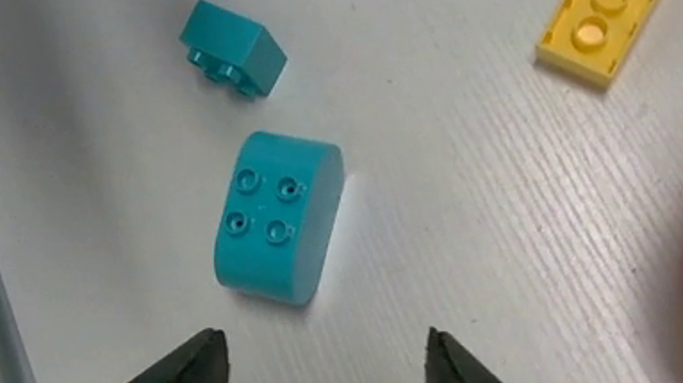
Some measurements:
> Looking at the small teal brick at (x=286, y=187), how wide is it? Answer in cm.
~4.4 cm
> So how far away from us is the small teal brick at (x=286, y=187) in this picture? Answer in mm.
~254 mm
